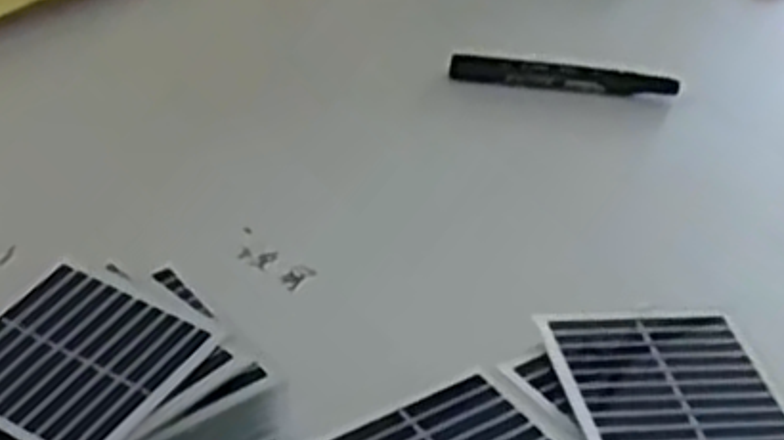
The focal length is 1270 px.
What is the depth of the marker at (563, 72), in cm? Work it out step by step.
Opposite edges: (448, 66), (679, 87)
Real size parallel to the image plane ≈ 13.7 cm
Apparent size = √((679 − 448)² + (87 − 66)²) = 232 px
Depth = focal length × real size / apparent size = 1270 × 13.7 / 232 = 75.0 cm
